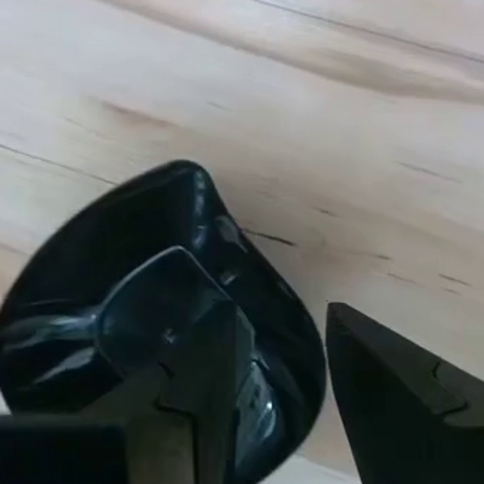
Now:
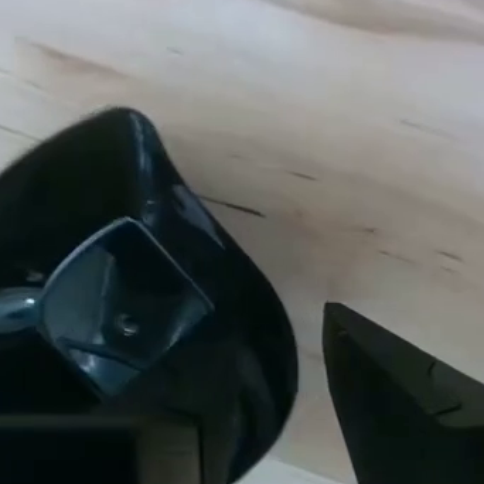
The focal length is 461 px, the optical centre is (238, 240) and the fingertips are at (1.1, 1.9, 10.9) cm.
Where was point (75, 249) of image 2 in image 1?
[131, 273]
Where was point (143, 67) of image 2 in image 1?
[191, 119]
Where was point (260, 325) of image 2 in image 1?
[291, 337]
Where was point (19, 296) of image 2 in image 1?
[84, 313]
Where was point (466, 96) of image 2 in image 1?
[465, 147]
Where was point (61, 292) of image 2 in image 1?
[117, 309]
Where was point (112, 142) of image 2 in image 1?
[169, 186]
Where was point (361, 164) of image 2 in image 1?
[375, 202]
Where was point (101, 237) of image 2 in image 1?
[153, 262]
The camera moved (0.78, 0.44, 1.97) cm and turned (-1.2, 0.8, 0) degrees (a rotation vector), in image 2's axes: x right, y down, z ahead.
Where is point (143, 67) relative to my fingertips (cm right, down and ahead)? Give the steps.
In image 1: (191, 119)
Lens distortion: small
Without the rotation = (191, 119) rotated by (1.2, -0.8, 0) degrees = (184, 108)
Shift in x = 184 - 143 = 41 px
Pixels from centre = 184 - 238 = -54 px
Depth = (focal length × move right - pixels from centre × move ahead) / shift = (461 × 0.78 - (-54) × 1.97) / 41 = (359.58 - (-106.38)) / 41 = 465.96 / 41 = 11.4 cm
Right of the camera = (x - centre x) × depth / focal length = (143 - 238) × 11.4 / 461 = -2.3 cm
Down from the camera = (y - centre y) × depth / focal length = (67 - 240) × 11.4 / 461 = -4.3 cm
Offset = (right, down, depth) - fingertips = (-2.3, -4.3, 11.4) - (1.1, 1.9, 10.9) = (-3.4, -6.2, 0.5) cm
If I closed now, would that point be between the fingertips? no
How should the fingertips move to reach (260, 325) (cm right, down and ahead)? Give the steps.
In image 1: (291, 337)
Lens distortion: small
Without the rotation = (291, 337) rotated by (1.2, -0.8, 0) degrees = (284, 327)
Shift in x = 284 - 260 = 24 px
Pixels from centre = 284 - 238 = 46 px
Depth = (focal length × move right - pixels from centre × move ahead) / shift = (461 × 0.78 - 46 × 1.97) / 24 = (359.58 - 90.62) / 24 = 268.96 / 24 = 11.2 cm
Right of the camera = (x - centre x) × depth / focal length = (260 - 238) × 11.2 / 461 = 0.5 cm
Down from the camera = (y - centre y) × depth / focal length = (325 - 240) × 11.2 / 461 = 2.1 cm
Offset = (right, down, depth) - fingertips = (0.5, 2.1, 11.2) - (1.1, 1.9, 10.9) = (-0.6, 0.2, 0.3) cm
If I closed now, would that point be between the fingertips? yes
